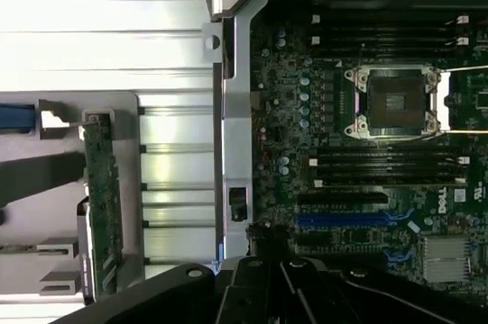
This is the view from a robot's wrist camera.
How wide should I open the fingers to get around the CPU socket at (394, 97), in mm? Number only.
80

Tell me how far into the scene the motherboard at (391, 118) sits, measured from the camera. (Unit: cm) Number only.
35.1

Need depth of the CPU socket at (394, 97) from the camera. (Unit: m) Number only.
0.350

